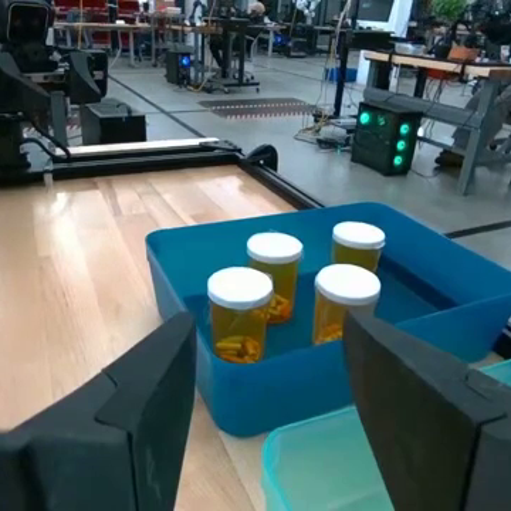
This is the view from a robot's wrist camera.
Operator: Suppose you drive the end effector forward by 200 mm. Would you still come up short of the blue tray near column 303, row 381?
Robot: nope
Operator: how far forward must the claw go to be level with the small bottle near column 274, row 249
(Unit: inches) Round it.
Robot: 10 in
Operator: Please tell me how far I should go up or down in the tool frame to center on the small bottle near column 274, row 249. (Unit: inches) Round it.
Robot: down by 3 in
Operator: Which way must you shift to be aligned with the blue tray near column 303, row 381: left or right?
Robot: right
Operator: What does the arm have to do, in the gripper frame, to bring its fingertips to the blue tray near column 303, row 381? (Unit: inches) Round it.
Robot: right by 1 in, down by 4 in, forward by 6 in
